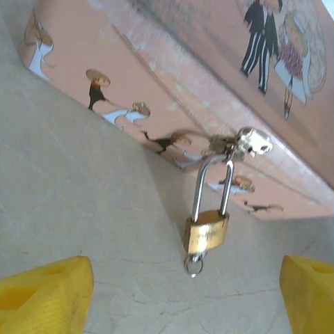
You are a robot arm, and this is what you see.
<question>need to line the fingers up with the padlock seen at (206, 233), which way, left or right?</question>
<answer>right</answer>
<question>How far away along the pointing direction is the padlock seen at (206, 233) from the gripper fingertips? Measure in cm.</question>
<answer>7.3 cm</answer>
